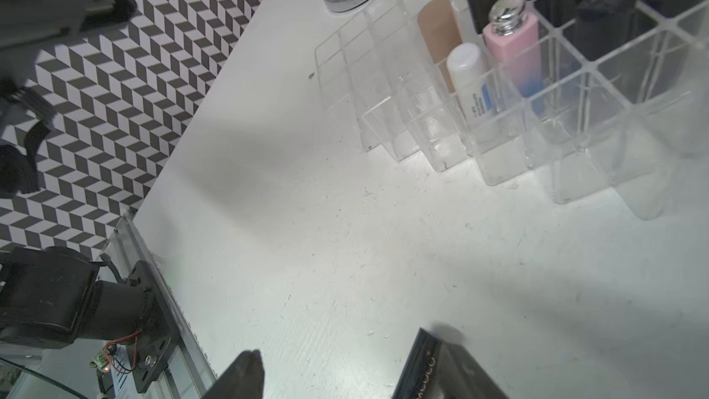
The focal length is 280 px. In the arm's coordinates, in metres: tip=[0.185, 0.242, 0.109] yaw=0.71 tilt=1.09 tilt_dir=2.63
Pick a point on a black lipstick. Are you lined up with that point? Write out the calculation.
Black lipstick: pixel (412, 387)
Where the gripper would land if it went straight down: (432, 366)
Offset right in the image ~ -0.013 m
Offset up in the image ~ -0.010 m
Image right, in the arm's axes = (cos(yaw), sin(yaw)) = (cos(0.71), sin(0.71)) = (0.758, 0.652)
Image up, in the arm's axes = (-sin(yaw), cos(yaw)) = (-0.652, 0.758)
Move = offset right * image right + offset up * image up = -0.013 * (0.758, 0.652) + (-0.010) * (-0.652, 0.758) = (-0.003, -0.016) m
Goal = tip + move = (0.185, 0.242) + (-0.003, -0.016) = (0.182, 0.226) m
Length of the move = sqrt((-0.003)**2 + (-0.016)**2) = 0.016 m
Lined up (within 0.02 m)? 0.016 < 0.02, so yes
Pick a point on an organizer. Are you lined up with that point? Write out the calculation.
Organizer: pixel (495, 156)
Where the gripper would land if it went straight down: (432, 366)
Offset right in the image ~ 0.060 m
Offset up in the image ~ 0.116 m
Image right, in the arm's axes = (cos(yaw), sin(yaw)) = (cos(0.71), sin(0.71)) = (0.758, 0.652)
Image up, in the arm's axes = (-sin(yaw), cos(yaw)) = (-0.652, 0.758)
Move = offset right * image right + offset up * image up = 0.060 * (0.758, 0.652) + 0.116 * (-0.652, 0.758) = (-0.030, 0.127) m
Goal = tip + move = (0.185, 0.242) + (-0.030, 0.127) = (0.155, 0.369) m
Length of the move = sqrt((-0.030)**2 + 0.127**2) = 0.130 m
Lined up (within 0.02 m)? 0.130 >= 0.02, so no
